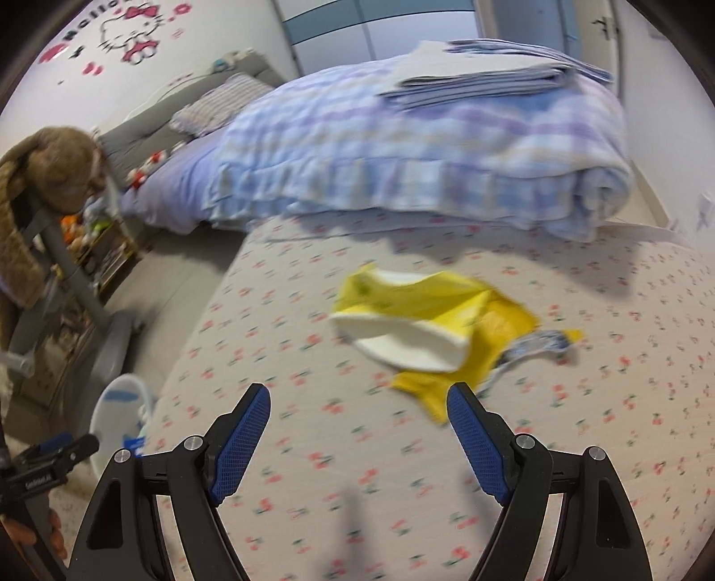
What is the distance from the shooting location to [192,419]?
0.763ft

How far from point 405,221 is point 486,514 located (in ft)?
0.996

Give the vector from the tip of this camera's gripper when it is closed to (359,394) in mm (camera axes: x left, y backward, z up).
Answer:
(1, -87, -28)

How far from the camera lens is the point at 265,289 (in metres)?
0.313

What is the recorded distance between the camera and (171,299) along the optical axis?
905 mm

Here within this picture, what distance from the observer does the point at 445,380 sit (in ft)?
0.617

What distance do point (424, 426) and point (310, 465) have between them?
93 millimetres

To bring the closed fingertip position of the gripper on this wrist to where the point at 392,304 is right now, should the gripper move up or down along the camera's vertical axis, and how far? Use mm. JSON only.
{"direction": "up", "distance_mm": 45}

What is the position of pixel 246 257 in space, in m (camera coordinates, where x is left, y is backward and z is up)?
(0.162, -0.363, 0.081)

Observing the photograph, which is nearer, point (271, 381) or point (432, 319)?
point (432, 319)

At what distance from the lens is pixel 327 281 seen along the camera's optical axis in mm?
296

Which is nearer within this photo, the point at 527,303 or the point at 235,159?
the point at 527,303

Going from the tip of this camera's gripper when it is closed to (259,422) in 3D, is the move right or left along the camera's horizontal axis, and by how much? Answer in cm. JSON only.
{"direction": "left", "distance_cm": 4.0}

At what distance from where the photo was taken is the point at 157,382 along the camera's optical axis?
0.680 m

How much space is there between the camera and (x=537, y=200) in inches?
8.31

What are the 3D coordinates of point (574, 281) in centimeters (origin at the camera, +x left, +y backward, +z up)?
(-22.3, -22.0, 3.5)

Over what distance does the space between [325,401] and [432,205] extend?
0.199m

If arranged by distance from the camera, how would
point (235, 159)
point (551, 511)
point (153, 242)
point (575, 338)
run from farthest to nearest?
point (153, 242)
point (235, 159)
point (575, 338)
point (551, 511)

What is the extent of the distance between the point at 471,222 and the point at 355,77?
265 mm

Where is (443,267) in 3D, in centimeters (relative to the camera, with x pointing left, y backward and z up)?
(-8.6, -27.1, 4.8)

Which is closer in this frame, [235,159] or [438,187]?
[438,187]

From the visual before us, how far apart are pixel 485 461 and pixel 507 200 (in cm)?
24.9

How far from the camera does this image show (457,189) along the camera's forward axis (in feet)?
0.780

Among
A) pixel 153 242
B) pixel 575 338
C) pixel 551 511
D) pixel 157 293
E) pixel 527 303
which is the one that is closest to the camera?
pixel 551 511

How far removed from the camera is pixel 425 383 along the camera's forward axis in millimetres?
196

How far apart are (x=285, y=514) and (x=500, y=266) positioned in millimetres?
302

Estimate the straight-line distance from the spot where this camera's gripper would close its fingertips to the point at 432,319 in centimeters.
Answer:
7.9
